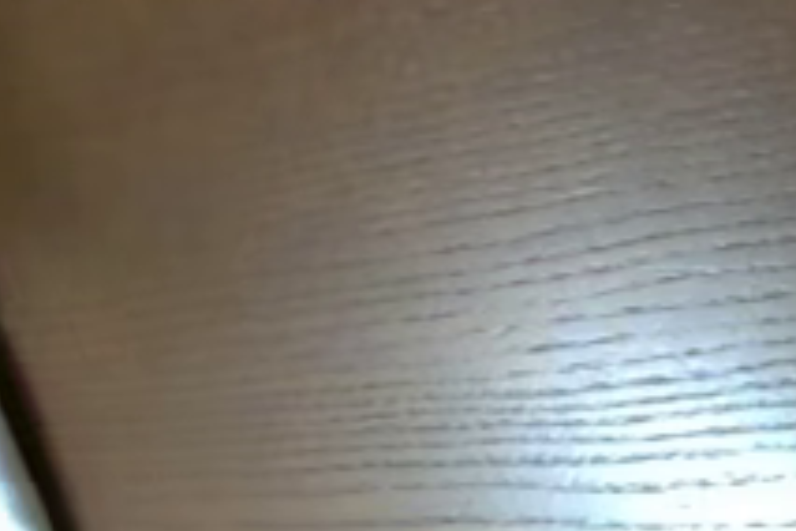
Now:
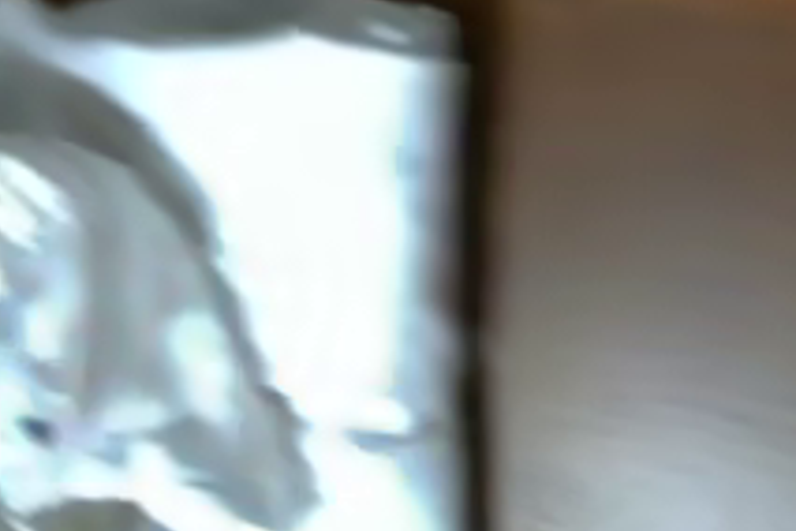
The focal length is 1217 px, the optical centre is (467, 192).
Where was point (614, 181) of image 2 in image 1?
[42, 134]
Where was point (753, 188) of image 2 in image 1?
[146, 104]
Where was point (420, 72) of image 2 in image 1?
out of view
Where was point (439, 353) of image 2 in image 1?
out of view
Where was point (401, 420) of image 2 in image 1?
out of view
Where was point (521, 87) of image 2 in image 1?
out of view
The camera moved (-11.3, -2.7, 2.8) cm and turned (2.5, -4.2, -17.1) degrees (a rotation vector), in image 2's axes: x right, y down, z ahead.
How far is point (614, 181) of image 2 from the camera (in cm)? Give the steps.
Match in image 1: (42, 134)
Lens distortion: small
Without the rotation = (42, 134) rotated by (-2.5, 4.2, 17.1) degrees = (167, 81)
Disparity in x = 167 - 614 = -447 px
Pixels from centre = 167 - 467 = -300 px
Depth = (focal length · move right - pixels from centre · move ahead) / disparity = (1217 · (-11.3) - (-300) · 2.8) / (-447) = (-13752.1 - (-840)) / (-447) = -12912.1 / (-447) = 28.9 cm
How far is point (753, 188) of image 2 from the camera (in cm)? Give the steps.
Match in image 1: (146, 104)
Lens distortion: small
Without the rotation = (146, 104) rotated by (-2.5, 4.2, 17.1) degrees = (271, 82)
Disparity in x = 271 - 753 = -482 px
Pixels from centre = 271 - 467 = -196 px
Depth = (focal length · move right - pixels from centre · move ahead) / disparity = (1217 · (-11.3) - (-196) · 2.8) / (-482) = (-13752.1 - (-548.8)) / (-482) = -13203.3 / (-482) = 27.4 cm
